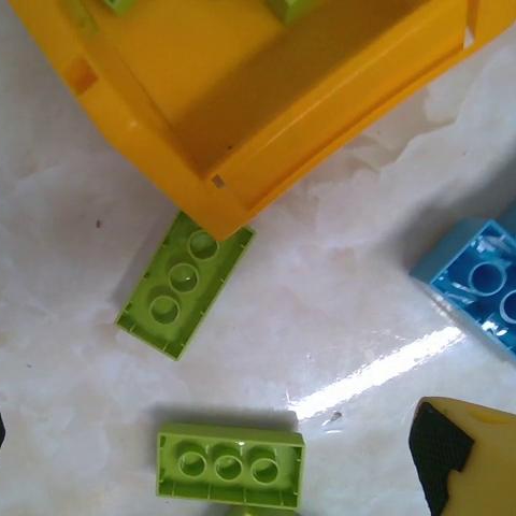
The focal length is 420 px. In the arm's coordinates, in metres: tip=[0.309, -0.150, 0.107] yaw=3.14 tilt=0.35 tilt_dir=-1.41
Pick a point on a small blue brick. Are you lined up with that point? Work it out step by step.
Small blue brick: pixel (490, 276)
Where the gripper would land: (216, 315)
Gap right in the image ≈ 0.103 m
Gap up in the image ≈ 0.022 m
Image right, in the arm's axes = (cos(yaw), sin(yaw)) = (cos(3.14), sin(3.14)) = (-1.000, 0.002)
Image up, in the arm's axes = (-sin(yaw), cos(yaw)) = (-0.002, -1.000)
Move = gap right × image right + gap up × image up = 0.103 × (-1.000, 0.002) + 0.022 × (-0.002, -1.000) = (-0.103, -0.022) m
Goal = tip + move = (0.309, -0.150) + (-0.103, -0.022) = (0.206, -0.172) m
Distance to move = √((-0.103)² + (-0.022)²) = 0.105 m
Lined up (within 0.02 m)? 0.105 ≥ 0.02, so no
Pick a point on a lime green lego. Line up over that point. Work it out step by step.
Lime green lego: pixel (191, 266)
Where the gripper would land: (216, 315)
Gap right in the image ≈ -0.010 m
Gap up in the image ≈ 0.024 m
Image right, in the arm's axes = (cos(yaw), sin(yaw)) = (cos(3.14), sin(3.14)) = (-1.000, 0.002)
Image up, in the arm's axes = (-sin(yaw), cos(yaw)) = (-0.002, -1.000)
Move = gap right × image right + gap up × image up = -0.010 × (-1.000, 0.002) + 0.024 × (-0.002, -1.000) = (0.010, -0.024) m
Goal = tip + move = (0.309, -0.150) + (0.010, -0.024) = (0.319, -0.174) m
Distance to move = √(0.010² + (-0.024)²) = 0.026 m
Lined up to begin with (within 0.02 m)? 0.026 ≥ 0.02, so no
